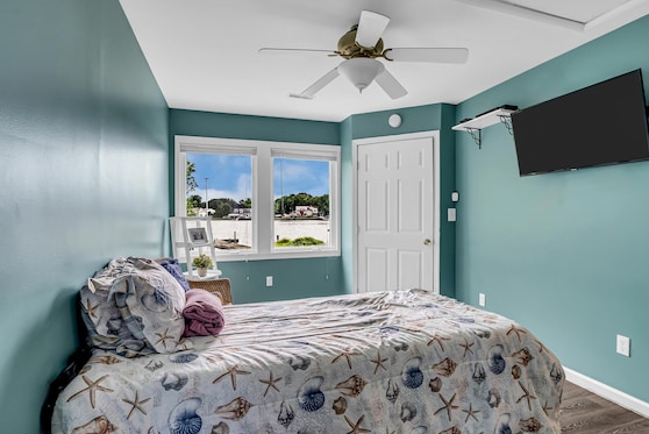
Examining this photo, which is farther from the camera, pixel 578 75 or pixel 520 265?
pixel 520 265

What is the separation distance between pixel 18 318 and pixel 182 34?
6.97ft

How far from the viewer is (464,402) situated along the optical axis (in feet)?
5.92

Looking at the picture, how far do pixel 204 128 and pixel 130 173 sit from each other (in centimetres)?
218

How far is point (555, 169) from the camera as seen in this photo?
2.81 metres

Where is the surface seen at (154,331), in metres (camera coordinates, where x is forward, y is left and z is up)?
(1.60, 0.69, -0.46)

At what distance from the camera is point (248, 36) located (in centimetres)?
267

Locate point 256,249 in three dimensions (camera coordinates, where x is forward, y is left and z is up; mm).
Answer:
(4786, 828, -397)

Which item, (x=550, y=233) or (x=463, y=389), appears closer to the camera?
(x=463, y=389)

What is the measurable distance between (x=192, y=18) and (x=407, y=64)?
5.45 ft

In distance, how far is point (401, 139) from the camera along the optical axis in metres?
4.38

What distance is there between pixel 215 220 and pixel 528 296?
3403 mm

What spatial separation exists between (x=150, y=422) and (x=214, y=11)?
7.12ft

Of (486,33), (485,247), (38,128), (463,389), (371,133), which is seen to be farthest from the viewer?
(371,133)

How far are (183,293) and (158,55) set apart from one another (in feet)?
6.40

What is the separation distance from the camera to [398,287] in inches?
176

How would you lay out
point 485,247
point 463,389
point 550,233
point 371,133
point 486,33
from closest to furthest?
point 463,389 < point 486,33 < point 550,233 < point 485,247 < point 371,133

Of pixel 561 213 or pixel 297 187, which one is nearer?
pixel 561 213

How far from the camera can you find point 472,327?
1965 millimetres

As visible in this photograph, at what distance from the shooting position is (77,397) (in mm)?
1328

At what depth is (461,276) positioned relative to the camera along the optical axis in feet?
13.7

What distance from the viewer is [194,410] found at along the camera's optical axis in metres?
1.43

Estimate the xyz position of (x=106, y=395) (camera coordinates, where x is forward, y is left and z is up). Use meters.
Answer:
(1.36, 0.75, -0.61)
